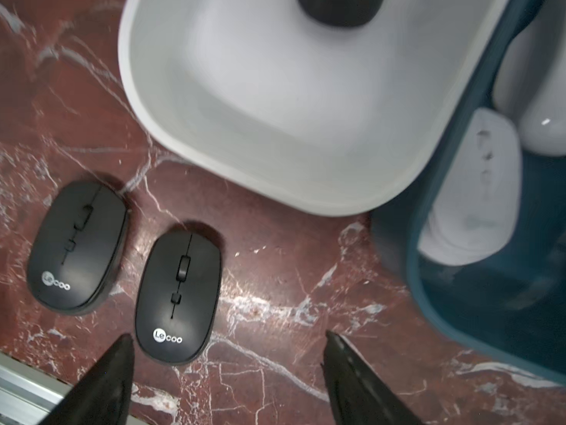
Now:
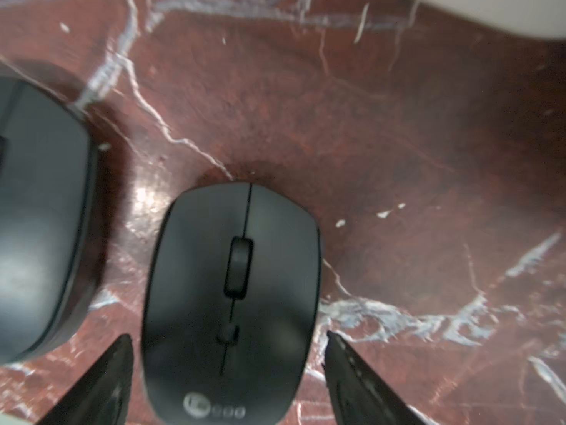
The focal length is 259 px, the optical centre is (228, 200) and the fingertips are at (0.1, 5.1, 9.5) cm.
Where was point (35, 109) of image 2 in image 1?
[105, 195]
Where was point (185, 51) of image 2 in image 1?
[170, 175]
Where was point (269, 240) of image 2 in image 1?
[198, 257]
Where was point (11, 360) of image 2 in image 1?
[72, 310]
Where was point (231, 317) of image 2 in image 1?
[178, 290]
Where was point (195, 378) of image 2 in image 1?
[159, 321]
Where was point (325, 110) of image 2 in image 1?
[227, 202]
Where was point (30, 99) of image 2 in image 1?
[103, 191]
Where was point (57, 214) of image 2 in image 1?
[107, 240]
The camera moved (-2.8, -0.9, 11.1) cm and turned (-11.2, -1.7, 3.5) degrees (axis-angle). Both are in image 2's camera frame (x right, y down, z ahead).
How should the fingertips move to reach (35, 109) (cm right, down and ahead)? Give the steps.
In image 1: (105, 195)
Lens distortion: small
Corrected for the turn = (105, 195) rotated by (11.2, 1.7, -3.5) degrees = (110, 151)
Disparity in x = 110 - 35 = 75 px
Pixels from centre = 110 - 228 = -118 px
Depth = (focal length * move right - pixels from centre * move ahead) / disparity = (259 * (-2.8) - (-118) * 11.1) / 75 = (-725.2 - (-1309.8)) / 75 = 584.6 / 75 = 7.8 cm
Right of the camera = (x - centre x) * depth / focal length = (35 - 228) * 7.8 / 259 = -5.8 cm
Down from the camera = (y - centre y) * depth / focal length = (109 - 200) * 7.8 / 259 = -2.7 cm
Offset = (right, down, depth) - fingertips = (-5.8, -2.7, 7.8) - (0.1, 5.1, 9.5) = (-5.9, -7.8, -1.7) cm
Would the fingertips close on that exact spot? no
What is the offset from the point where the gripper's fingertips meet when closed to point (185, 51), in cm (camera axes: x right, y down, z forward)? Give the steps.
In image 1: (170, 175)
Lens distortion: small
Corrected for the turn = (170, 175) rotated by (11.2, 1.7, -3.5) degrees = (173, 126)
Disparity in y = 126 - 51 = 75 px
Pixels from centre = 126 - 200 = -74 px
Depth = (focal length * move down - pixels from centre * move ahead) / disparity = (259 * (-0.9) - (-74) * 11.1) / 75 = (-233.1 - (-821.4)) / 75 = 588.3 / 75 = 7.8 cm
Right of the camera: about -1.3 cm
Down from the camera: about -4.2 cm
Offset = (right, down, depth) - fingertips = (-1.3, -4.2, 7.8) - (0.1, 5.1, 9.5) = (-1.4, -9.3, -1.7) cm
Would the fingertips close on that exact spot? no
